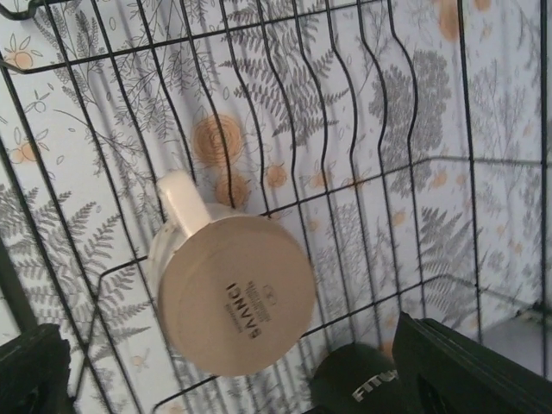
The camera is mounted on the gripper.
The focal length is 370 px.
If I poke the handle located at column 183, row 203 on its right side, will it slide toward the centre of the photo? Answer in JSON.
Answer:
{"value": "no"}
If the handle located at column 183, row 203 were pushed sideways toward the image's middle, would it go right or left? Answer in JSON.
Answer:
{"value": "right"}
